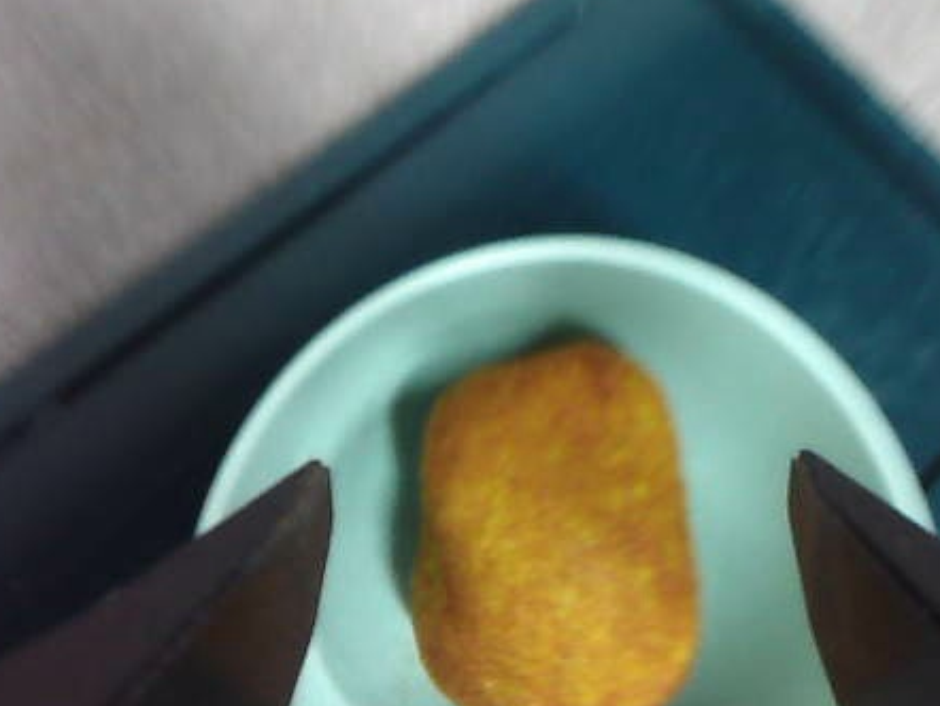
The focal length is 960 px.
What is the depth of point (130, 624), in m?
0.084
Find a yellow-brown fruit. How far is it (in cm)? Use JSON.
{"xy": [554, 541], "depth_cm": 16.7}
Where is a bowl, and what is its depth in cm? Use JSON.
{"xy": [762, 358], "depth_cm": 18.5}
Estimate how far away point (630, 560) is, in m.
0.168
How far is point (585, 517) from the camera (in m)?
0.170
